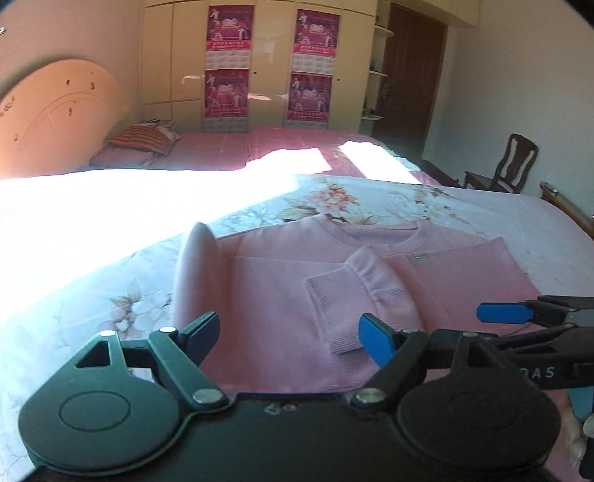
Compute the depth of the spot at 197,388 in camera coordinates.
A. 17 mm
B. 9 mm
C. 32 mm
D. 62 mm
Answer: D. 62 mm
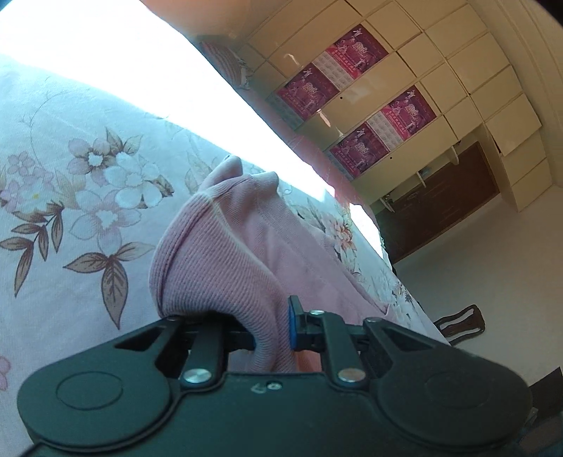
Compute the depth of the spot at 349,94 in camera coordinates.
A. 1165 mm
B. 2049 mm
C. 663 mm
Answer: B. 2049 mm
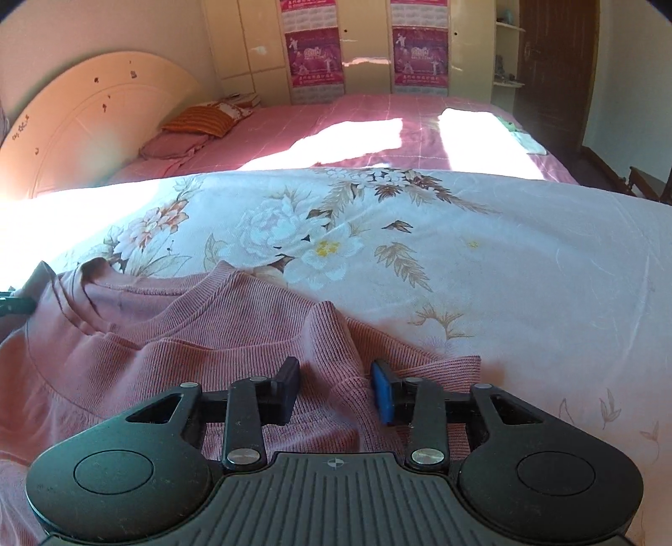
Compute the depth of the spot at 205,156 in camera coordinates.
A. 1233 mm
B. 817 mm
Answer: A. 1233 mm
